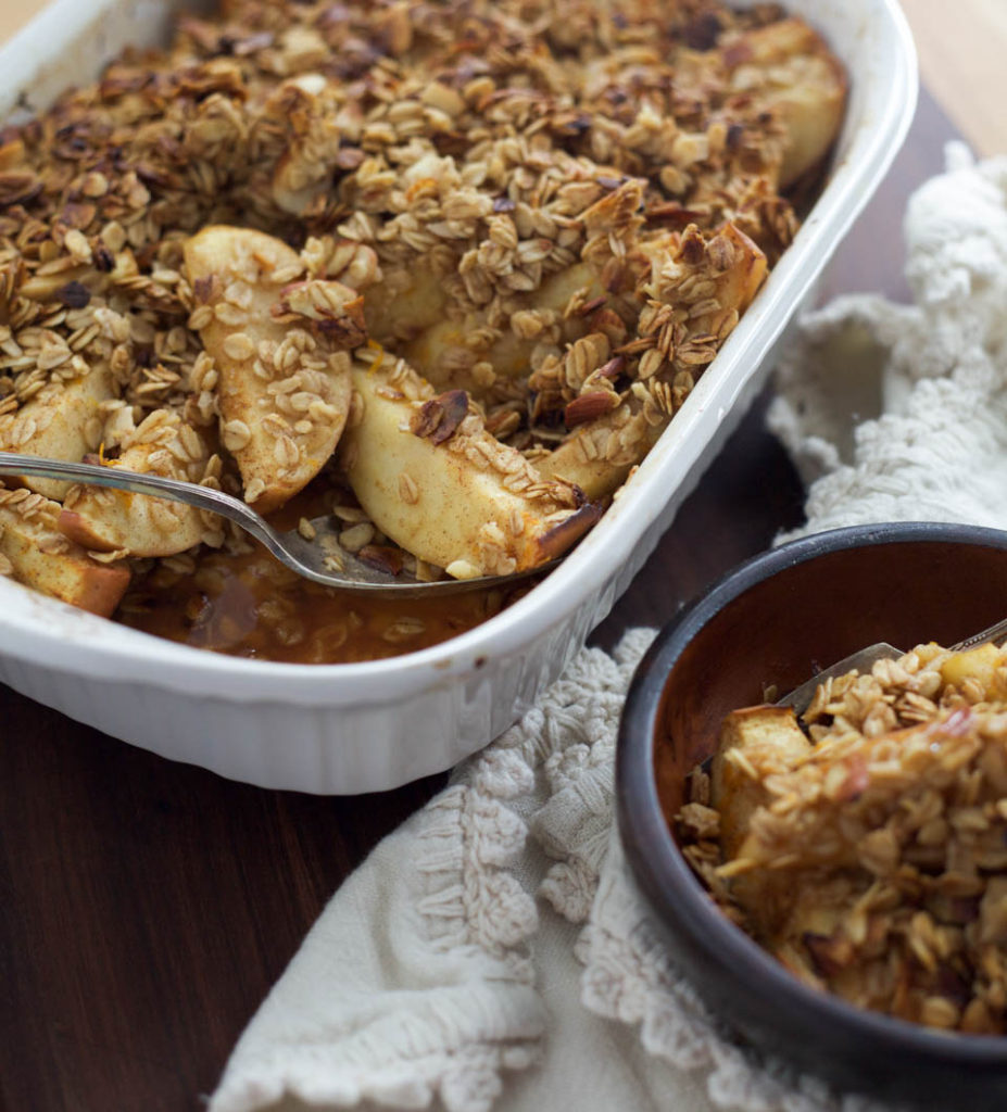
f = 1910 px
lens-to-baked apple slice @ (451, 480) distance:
38.3 centimeters.
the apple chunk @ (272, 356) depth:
39.5 centimeters.
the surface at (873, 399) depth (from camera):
47.6 centimeters.
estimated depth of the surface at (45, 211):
42.5 centimeters.
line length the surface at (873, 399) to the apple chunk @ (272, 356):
16.2 centimeters.
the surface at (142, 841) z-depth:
38.7 centimeters.
